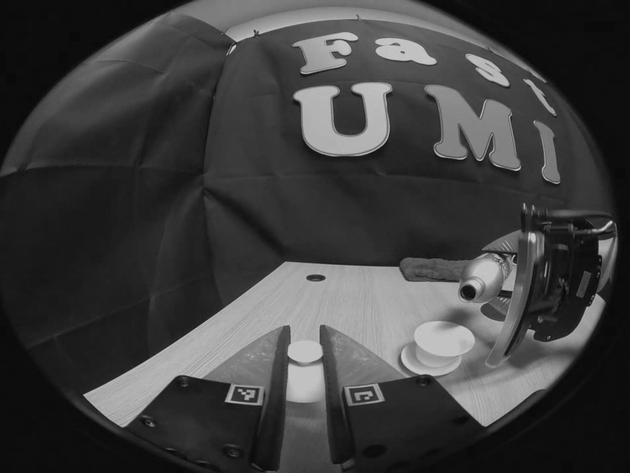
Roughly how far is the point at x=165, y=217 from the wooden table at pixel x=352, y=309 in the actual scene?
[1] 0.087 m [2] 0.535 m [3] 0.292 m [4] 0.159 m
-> [2]
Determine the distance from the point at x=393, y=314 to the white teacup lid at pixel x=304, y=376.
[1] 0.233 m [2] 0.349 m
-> [2]
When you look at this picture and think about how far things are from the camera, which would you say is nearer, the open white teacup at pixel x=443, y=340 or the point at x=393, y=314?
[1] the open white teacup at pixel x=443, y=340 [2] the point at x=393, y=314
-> [1]
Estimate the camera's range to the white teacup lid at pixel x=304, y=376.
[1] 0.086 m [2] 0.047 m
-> [1]
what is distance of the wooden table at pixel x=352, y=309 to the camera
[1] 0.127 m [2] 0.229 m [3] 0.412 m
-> [3]
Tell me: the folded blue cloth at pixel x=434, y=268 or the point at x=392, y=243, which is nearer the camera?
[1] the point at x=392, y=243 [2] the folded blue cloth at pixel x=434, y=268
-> [2]
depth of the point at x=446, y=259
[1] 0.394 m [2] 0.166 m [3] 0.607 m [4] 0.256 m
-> [3]
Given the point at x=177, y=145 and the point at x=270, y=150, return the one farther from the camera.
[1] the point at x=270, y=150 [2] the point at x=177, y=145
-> [1]
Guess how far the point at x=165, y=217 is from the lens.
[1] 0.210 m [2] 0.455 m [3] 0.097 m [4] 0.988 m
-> [2]
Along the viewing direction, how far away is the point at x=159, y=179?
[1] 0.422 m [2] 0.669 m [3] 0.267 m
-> [1]
